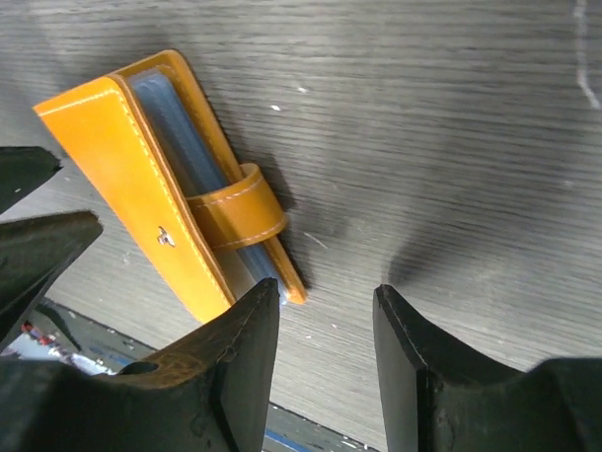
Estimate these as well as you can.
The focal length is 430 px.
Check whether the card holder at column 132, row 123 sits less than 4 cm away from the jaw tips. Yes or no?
No
